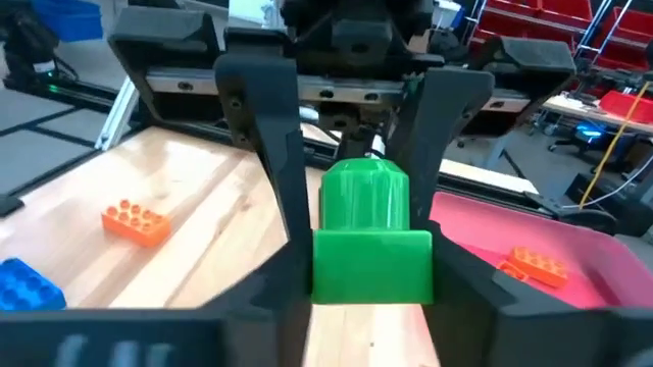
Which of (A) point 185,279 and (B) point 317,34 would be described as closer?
(B) point 317,34

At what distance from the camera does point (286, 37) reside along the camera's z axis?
12.8 cm

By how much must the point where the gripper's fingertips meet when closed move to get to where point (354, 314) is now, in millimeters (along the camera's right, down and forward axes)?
(15, 107, 212)

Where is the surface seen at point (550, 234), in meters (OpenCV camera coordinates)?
(0.293, 0.065, 0.432)

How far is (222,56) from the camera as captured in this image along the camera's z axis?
0.12 metres

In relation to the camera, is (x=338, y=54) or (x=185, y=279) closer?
(x=338, y=54)

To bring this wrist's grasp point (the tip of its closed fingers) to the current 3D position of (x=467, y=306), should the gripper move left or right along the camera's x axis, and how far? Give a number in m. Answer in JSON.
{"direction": "right", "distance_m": 0.018}

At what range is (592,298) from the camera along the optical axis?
0.41 meters

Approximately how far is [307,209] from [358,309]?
0.25 m

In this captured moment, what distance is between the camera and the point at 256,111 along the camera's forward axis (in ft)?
0.38

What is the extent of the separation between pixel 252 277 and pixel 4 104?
3108 mm

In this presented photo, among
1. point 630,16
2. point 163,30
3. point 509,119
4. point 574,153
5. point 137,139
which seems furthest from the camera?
point 574,153

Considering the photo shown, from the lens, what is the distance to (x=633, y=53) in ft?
10.25

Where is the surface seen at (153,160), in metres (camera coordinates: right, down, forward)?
(-0.256, -0.036, 0.481)

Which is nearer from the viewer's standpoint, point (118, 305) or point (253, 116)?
point (253, 116)

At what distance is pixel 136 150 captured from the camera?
0.50 meters

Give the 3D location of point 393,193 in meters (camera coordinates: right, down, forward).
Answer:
(0.018, 0.002, 0.094)

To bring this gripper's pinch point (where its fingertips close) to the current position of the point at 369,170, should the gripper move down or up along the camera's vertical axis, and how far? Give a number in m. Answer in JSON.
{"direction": "up", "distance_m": 0.023}

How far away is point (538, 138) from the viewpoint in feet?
12.62

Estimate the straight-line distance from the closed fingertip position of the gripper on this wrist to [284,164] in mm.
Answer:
37

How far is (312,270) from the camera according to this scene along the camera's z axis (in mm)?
88

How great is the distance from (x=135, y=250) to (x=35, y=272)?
7.9 cm

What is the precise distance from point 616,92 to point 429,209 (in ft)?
8.36

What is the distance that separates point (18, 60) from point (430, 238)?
0.76 meters

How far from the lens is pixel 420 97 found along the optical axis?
0.12 metres

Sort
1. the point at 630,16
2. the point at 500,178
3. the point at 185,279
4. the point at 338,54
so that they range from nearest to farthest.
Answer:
the point at 338,54 → the point at 185,279 → the point at 500,178 → the point at 630,16

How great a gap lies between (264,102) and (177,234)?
0.30 m
